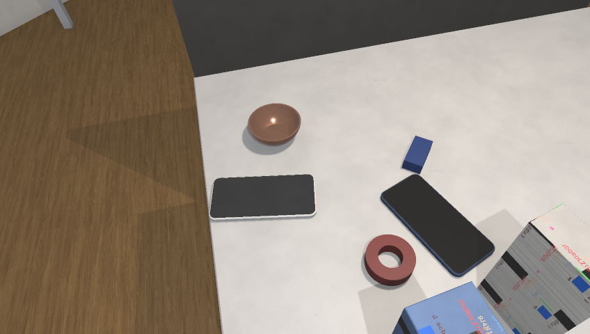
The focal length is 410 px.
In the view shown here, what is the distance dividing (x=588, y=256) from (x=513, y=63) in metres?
0.528

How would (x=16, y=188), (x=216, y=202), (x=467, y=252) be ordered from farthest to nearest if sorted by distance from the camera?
(x=16, y=188)
(x=216, y=202)
(x=467, y=252)

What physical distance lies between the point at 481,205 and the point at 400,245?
0.493 ft

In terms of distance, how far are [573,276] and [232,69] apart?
779 millimetres

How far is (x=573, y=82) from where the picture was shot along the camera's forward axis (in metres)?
0.741

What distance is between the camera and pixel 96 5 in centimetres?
241.4

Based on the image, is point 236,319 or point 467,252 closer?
point 236,319

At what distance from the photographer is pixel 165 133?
1729mm

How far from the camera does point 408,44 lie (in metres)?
0.834

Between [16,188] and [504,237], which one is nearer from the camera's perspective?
[504,237]

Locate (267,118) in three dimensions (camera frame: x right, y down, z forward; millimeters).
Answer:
(-47, -84, 701)

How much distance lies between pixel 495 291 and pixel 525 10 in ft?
2.719

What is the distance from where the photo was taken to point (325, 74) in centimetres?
78.7

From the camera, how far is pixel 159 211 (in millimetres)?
1484

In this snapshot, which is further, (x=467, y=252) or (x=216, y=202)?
(x=216, y=202)

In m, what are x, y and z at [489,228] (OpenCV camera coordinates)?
(0.270, 0.086, 0.564)

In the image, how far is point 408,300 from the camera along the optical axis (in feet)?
1.662

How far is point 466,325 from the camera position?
0.298 metres

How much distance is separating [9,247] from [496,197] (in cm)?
155.2

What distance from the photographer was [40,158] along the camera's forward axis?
1.669 m

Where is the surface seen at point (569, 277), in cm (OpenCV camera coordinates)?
(24.8, 10.0, 36.7)

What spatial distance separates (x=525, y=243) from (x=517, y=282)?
0.060 meters

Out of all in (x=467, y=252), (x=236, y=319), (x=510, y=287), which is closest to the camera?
(x=510, y=287)
